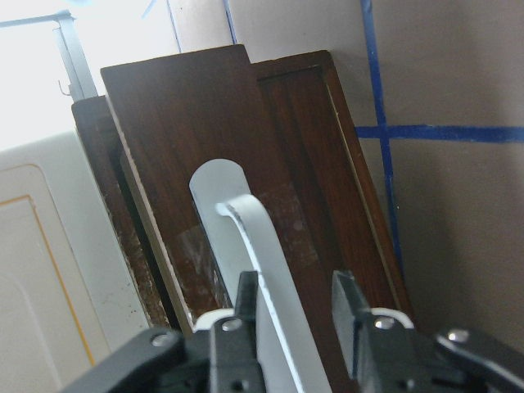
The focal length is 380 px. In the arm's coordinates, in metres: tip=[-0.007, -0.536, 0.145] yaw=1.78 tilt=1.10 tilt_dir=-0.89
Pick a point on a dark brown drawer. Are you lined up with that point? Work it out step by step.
Dark brown drawer: at (180, 106)
Going straight down, the gripper lands at: (516, 184)
Error right in the image ≈ -0.101 m
Error up in the image ≈ 0.046 m
Image right, in the arm's axes = (cos(yaw), sin(yaw)) = (cos(1.78), sin(1.78)) = (-0.208, 0.978)
Image up, in the arm's axes = (-sin(yaw), cos(yaw)) = (-0.978, -0.208)
Move = error right × image right + error up × image up = -0.101 × (-0.208, 0.978) + 0.046 × (-0.978, -0.208) = (-0.024, -0.108) m
New position = tip + move = (-0.007, -0.536) + (-0.024, -0.108) = (-0.031, -0.644) m
Distance to move = √((-0.024)² + (-0.108)²) = 0.111 m
Lined up (within 0.02 m)? 0.111 ≥ 0.02, so no
